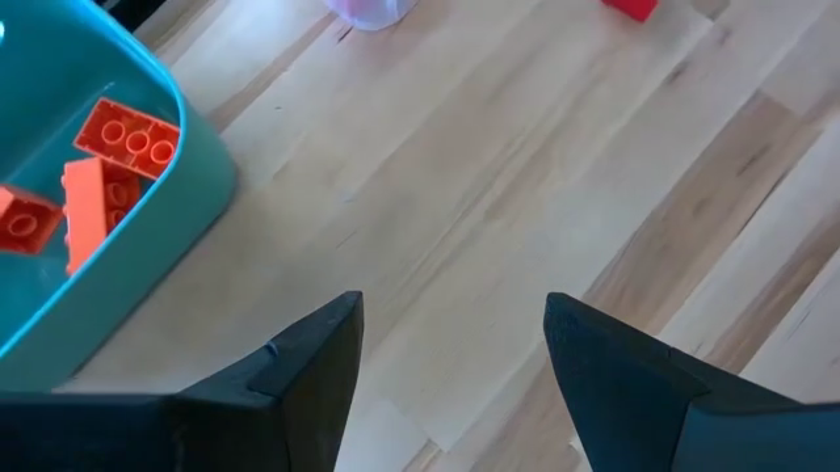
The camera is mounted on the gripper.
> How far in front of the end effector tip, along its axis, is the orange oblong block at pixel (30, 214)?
134 millimeters.
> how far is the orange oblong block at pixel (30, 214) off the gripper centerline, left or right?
Left: 236 millimeters.
